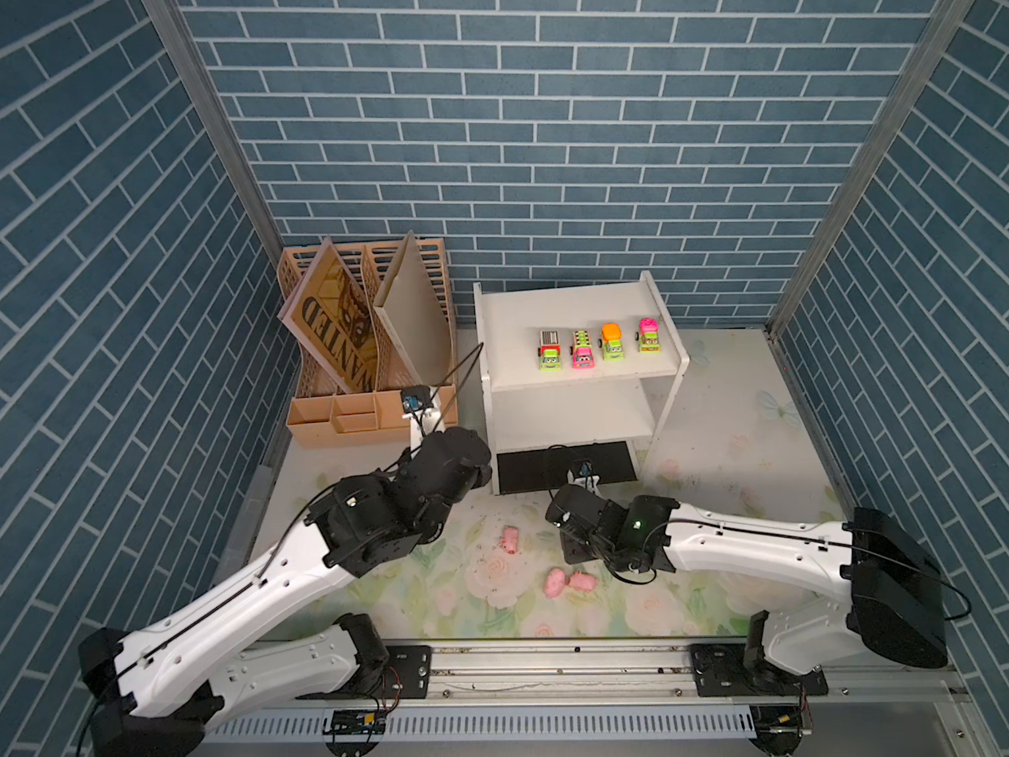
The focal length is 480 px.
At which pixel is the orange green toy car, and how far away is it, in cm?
(610, 342), 69.7 cm
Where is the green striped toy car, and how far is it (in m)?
(583, 358), 0.684 m
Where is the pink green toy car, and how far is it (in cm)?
(647, 334), 70.7 cm
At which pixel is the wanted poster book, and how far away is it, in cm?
(329, 308), 94.5 cm
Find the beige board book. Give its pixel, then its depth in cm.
(408, 302), 97.8 cm
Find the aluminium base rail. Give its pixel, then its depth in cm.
(411, 674), 74.6 cm
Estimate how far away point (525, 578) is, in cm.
84.6
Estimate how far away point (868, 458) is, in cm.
94.9
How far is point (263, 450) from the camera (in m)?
1.050
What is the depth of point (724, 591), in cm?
83.9
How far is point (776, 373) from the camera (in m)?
1.158
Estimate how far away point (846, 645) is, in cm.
52.7
